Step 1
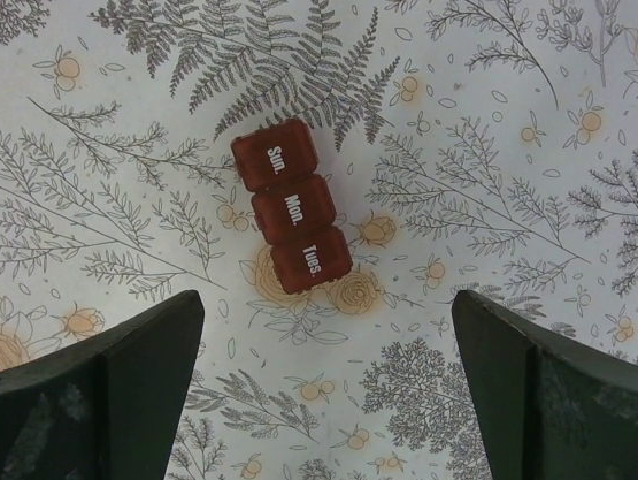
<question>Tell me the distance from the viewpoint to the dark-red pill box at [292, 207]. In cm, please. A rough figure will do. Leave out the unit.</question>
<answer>23</answer>
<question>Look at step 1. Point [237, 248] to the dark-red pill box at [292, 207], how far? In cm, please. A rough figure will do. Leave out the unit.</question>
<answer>5</answer>
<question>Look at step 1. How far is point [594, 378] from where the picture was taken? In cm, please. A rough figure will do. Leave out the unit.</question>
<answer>7</answer>
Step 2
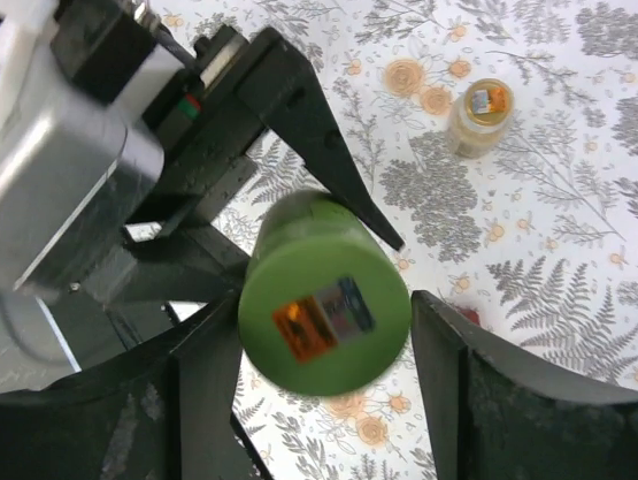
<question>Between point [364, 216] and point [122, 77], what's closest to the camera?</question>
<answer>point [122, 77]</answer>
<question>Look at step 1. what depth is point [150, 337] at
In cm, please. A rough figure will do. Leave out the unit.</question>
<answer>11</answer>
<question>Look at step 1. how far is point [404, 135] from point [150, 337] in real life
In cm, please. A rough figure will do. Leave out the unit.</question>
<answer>19</answer>
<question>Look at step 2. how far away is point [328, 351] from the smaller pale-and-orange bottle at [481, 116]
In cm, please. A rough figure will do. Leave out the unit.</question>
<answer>28</answer>
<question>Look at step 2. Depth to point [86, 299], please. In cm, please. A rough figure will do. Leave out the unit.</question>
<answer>50</answer>
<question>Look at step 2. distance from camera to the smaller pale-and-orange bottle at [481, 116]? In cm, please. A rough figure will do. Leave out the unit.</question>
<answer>35</answer>
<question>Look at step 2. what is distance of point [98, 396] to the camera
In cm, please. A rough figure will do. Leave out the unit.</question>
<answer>7</answer>
